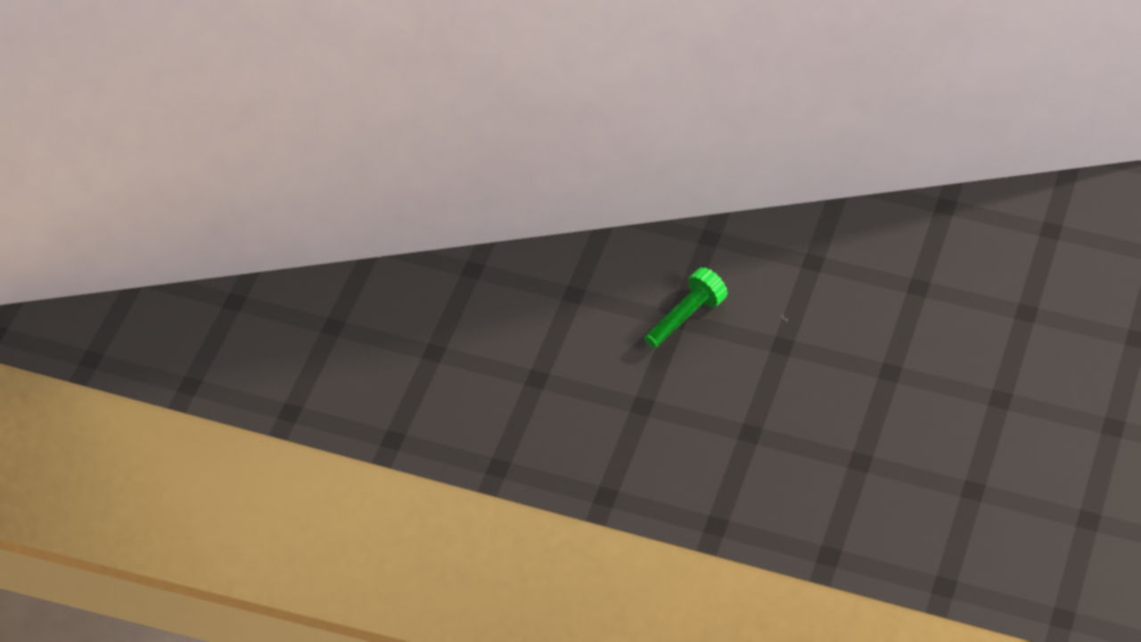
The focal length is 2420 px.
Camera distance of the bolt at 700,294? [cm]
73.3
If I'm looking through this camera, how far away is the spot at 474,104? [cm]
70.8
Camera-to-spot at 307,114 range? [cm]
70.3
Find the distance between the spot at 390,188 and the camera. [cm]
73.4
Could you work out the distance between the spot at 871,83 and the spot at 474,104? [cm]
11.9
